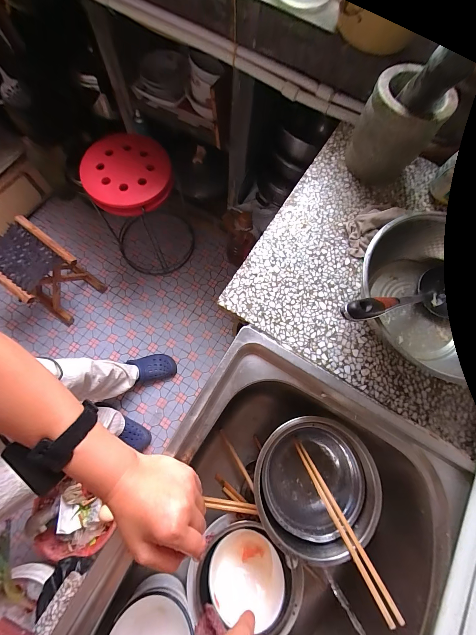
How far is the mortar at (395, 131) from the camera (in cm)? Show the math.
Opposite edges: (422, 67), (345, 165)
Real size ≈ 21.2 cm
Apparent size = √((422 − 345)² + (165 − 67)²) = 125 px
Focal length ≈ 260 px
Depth = focal length × real size / apparent size = 260 × 21.2 / 125 = 44.1 cm
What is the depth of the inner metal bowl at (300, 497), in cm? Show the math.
Opposite edges: (314, 417), (314, 543)
Real size ≈ 21.1 cm
Apparent size = 543 − 417 = 126 px
Depth = focal length × real size / apparent size = 260 × 21.1 / 126 = 43.5 cm
